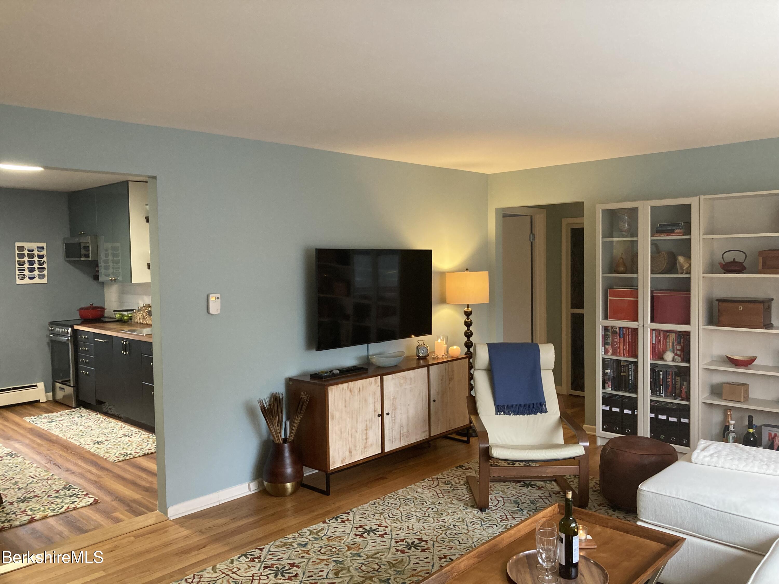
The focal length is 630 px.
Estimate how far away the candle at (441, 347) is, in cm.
533.1
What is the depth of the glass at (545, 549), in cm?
245.7
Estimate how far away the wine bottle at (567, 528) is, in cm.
241.1
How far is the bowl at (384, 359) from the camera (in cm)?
491.7
